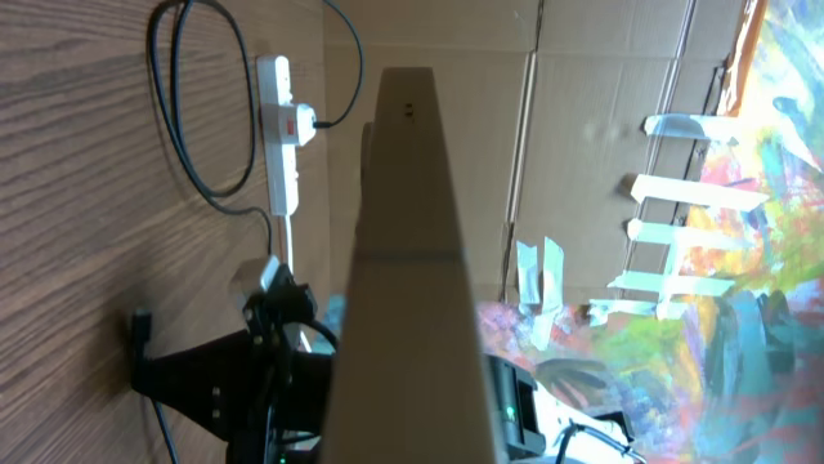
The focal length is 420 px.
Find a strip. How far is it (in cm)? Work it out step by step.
Location: (650, 187)
Edges: (633, 187), (766, 199)
Size in pixels = √((766 - 633)² + (199 - 187)²) = 134 px
Real size ≈ 33.4 cm
Depth = focal length × real size / size in pixels = 420 × 33.4 / 134 = 104.7 cm
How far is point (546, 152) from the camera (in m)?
0.969
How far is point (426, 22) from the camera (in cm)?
87.1
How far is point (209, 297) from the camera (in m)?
0.407
